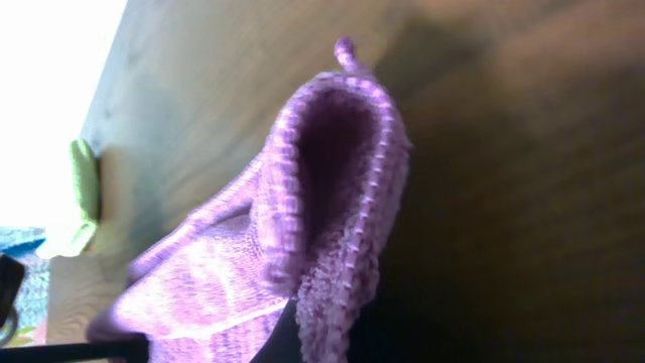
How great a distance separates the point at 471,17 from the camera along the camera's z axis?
0.08 m

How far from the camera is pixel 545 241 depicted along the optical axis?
2.51 inches

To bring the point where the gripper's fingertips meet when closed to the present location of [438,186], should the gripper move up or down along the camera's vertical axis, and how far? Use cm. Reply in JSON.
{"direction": "up", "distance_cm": 3.3}

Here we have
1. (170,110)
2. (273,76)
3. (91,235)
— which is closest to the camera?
(273,76)

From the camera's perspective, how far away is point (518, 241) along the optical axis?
2.64 inches

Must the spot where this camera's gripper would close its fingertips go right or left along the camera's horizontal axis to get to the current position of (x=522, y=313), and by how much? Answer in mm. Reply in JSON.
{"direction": "right", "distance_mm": 41}

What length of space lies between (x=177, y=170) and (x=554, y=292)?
20.4 cm

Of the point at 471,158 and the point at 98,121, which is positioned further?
the point at 98,121

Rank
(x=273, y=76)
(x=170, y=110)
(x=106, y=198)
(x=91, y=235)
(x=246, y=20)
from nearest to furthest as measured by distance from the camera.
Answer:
(x=273, y=76)
(x=246, y=20)
(x=170, y=110)
(x=106, y=198)
(x=91, y=235)

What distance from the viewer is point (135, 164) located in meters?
0.29

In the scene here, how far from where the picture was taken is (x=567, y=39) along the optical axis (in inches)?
2.49

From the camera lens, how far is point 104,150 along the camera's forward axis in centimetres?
40.3

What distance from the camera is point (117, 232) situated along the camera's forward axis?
32.1 centimetres

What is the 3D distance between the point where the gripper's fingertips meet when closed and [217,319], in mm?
67

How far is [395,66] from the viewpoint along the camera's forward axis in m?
0.09

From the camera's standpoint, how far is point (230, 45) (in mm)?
169

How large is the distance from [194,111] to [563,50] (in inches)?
7.24

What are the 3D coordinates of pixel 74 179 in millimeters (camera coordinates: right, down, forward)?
(-294, 0, 388)

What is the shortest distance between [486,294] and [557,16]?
0.06 m

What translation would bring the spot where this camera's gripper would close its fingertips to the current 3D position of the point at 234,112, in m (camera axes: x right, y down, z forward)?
(-0.042, -0.068, 0.065)

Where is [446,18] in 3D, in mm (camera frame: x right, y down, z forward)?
(32, -41, 82)

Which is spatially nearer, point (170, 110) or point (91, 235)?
point (170, 110)

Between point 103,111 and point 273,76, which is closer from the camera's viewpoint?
point 273,76

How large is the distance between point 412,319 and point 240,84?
0.417 ft

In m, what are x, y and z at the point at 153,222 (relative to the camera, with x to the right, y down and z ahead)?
(-0.122, 0.031, 0.239)

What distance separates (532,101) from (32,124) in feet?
2.61

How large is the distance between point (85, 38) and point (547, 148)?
1.874 feet
